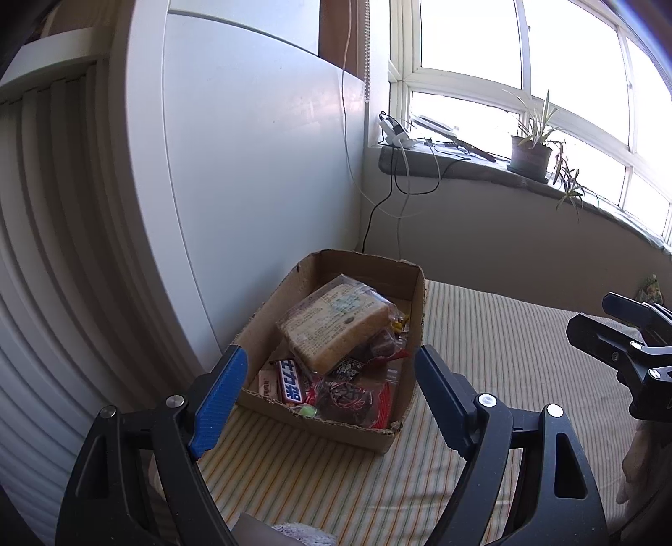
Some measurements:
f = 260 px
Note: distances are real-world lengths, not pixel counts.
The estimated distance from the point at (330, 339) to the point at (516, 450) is 24 cm.
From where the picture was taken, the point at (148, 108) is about 13 cm away.
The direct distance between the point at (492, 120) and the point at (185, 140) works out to 149 cm.
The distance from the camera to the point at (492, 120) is 100 cm.
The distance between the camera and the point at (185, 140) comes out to 18 cm.
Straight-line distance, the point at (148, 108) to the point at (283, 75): 22 cm.
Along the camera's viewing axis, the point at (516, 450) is 17 cm out.
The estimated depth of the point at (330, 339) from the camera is 25 cm.
